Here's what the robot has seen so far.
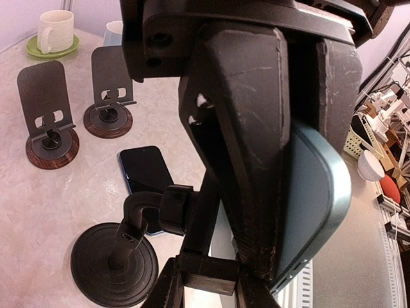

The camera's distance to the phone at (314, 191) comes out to 2.0 inches.
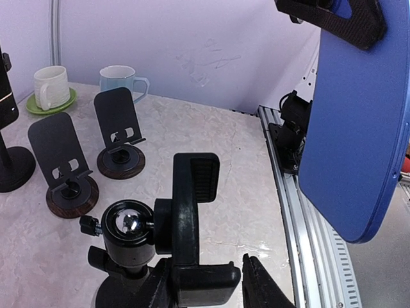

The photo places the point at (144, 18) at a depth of 22.3 inches.
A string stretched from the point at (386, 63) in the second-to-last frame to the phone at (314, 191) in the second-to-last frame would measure 29.9 inches.
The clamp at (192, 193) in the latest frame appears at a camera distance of 3.9 inches.
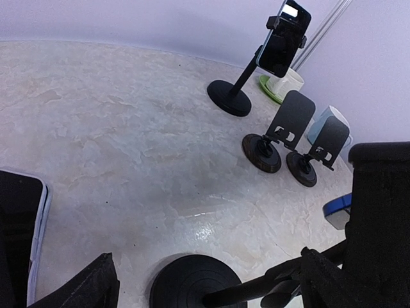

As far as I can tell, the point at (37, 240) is 6.3 inches from the camera.
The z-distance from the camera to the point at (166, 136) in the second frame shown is 19.7 inches.
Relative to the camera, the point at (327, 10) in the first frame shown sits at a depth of 2.7 inches.
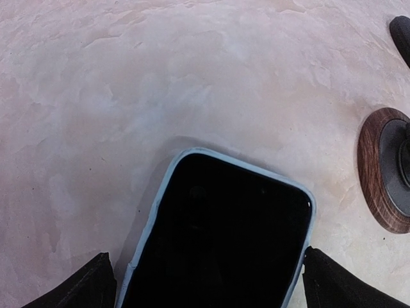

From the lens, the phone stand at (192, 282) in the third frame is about 8.5 inches away.
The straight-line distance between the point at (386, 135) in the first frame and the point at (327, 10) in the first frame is 157.2 inches.
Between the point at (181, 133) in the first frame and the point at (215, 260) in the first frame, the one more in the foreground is the point at (215, 260) in the first frame.
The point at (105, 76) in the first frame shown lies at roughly 12.3 inches from the camera.
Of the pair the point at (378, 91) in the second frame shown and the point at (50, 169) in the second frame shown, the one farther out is the point at (50, 169) in the second frame shown.
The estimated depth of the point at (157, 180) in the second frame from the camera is 15.7 inches.
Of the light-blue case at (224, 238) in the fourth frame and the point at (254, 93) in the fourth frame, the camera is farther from the point at (254, 93) in the fourth frame.
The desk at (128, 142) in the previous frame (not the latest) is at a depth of 12.2 inches.
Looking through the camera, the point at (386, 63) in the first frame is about 19.9 inches away.
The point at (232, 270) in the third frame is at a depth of 9.7 inches.
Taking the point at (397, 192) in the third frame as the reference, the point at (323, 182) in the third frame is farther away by 17.2 inches.
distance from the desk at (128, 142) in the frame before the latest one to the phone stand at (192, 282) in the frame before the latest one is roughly 8.0 inches
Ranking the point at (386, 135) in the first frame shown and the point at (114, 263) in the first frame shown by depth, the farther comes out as the point at (386, 135) in the first frame shown.
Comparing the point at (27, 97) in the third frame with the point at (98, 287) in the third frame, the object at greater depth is the point at (27, 97) in the third frame.
